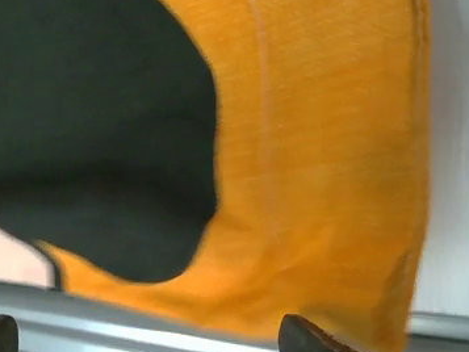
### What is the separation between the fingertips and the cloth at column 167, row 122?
Roughly 8.3 centimetres

